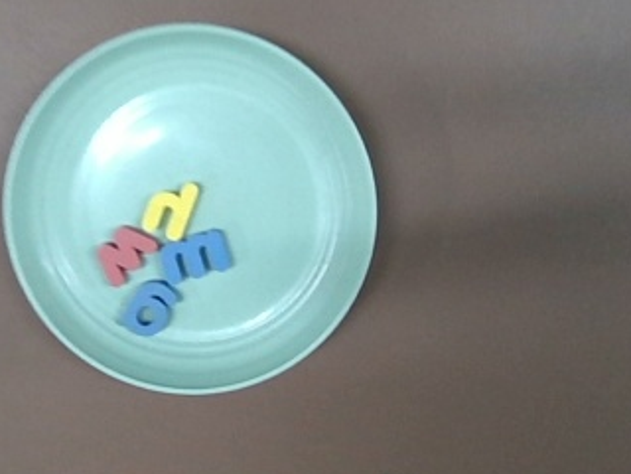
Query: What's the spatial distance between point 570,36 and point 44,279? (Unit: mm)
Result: 315
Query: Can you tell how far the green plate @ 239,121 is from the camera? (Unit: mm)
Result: 418
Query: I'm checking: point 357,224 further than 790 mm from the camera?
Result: No
